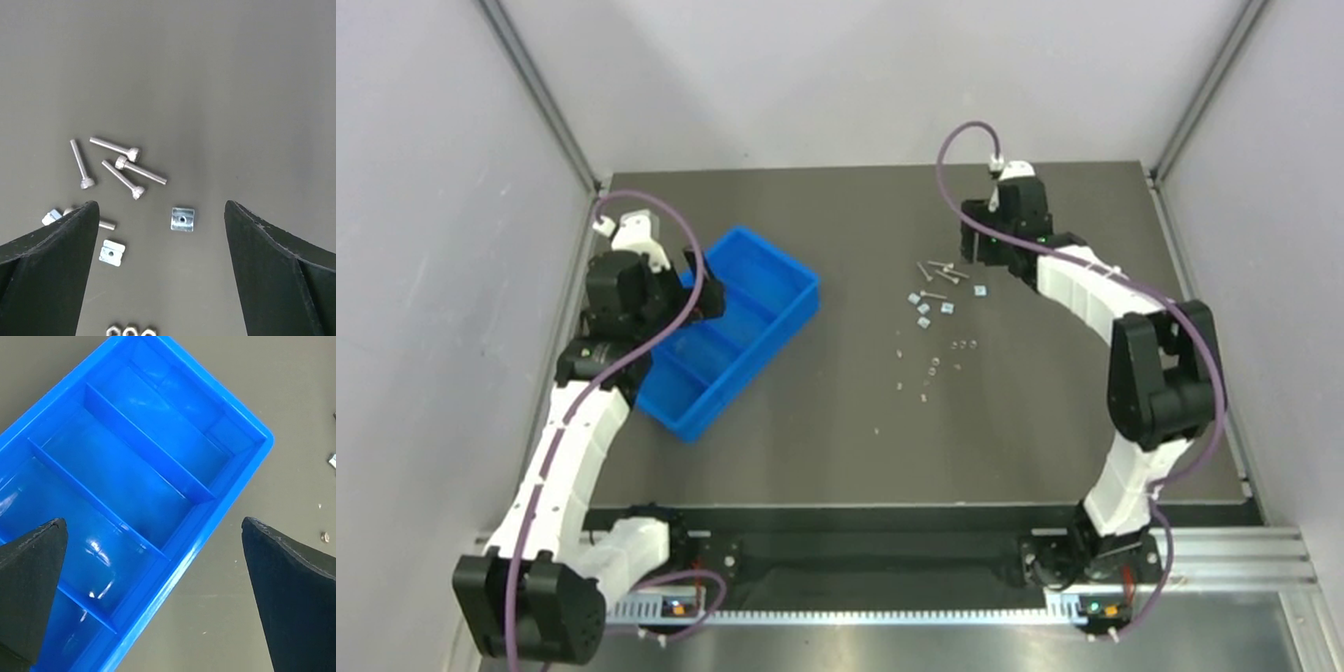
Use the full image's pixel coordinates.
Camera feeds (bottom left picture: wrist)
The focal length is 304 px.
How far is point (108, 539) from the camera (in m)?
0.342
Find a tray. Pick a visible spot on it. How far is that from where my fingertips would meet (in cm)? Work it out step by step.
Where the fingertips would meet: at (153, 525), depth: about 14.9 cm
Tray: at (240, 424), depth: about 33.3 cm
Ahead = object depth - fingertip depth = 33.3 - 14.9 = 18.4 cm
Right of the fingertips: about 9.8 cm
Down from the fingertips: about -8.8 cm
Distance = sqrt(ahead^2 + right^2 + down^2) = sqrt(18.4^2 + 9.8^2 + (-8.8)^2) = 22.6 cm
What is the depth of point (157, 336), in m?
0.312
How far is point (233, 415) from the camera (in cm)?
33.1
